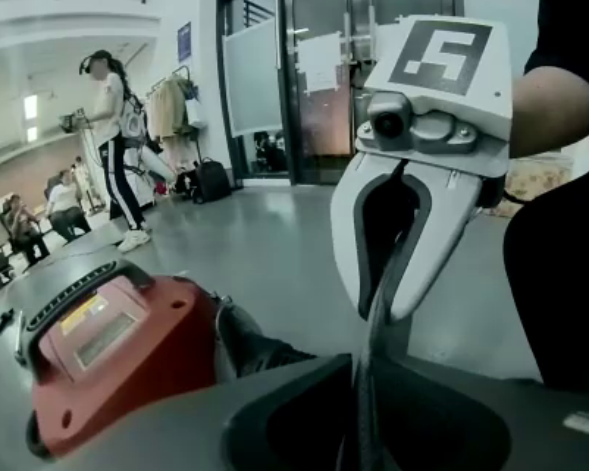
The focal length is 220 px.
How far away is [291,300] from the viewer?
0.767 metres

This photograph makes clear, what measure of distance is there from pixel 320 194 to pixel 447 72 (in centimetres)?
175.7

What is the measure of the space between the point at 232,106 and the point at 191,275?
6.667ft

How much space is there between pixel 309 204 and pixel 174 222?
43.73 inches

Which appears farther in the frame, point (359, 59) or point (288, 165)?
point (288, 165)

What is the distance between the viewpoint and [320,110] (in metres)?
1.810

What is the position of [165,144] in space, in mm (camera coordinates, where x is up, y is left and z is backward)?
(896, 1328, -2144)

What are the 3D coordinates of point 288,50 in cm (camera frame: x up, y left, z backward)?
(164.1, 15.3, -171.6)

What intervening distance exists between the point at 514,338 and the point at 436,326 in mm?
240

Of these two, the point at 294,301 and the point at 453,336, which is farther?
the point at 294,301

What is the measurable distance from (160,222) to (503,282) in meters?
2.348

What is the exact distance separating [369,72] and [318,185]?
42.25 inches

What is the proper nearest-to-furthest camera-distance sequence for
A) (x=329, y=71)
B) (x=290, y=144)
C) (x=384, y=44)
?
1. (x=384, y=44)
2. (x=329, y=71)
3. (x=290, y=144)

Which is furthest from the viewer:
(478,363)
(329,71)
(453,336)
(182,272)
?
(329,71)

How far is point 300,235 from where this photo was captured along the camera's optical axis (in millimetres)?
1202

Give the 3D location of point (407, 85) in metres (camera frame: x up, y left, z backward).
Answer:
(0.092, -0.061, -0.106)

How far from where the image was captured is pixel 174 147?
2275 millimetres

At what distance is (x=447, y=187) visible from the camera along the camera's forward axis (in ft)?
0.343

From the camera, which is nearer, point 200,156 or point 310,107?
point 310,107

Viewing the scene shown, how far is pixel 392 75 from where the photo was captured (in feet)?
0.370

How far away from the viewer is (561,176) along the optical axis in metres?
0.664

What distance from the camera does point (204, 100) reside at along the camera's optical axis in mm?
2131

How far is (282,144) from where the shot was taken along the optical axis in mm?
2227
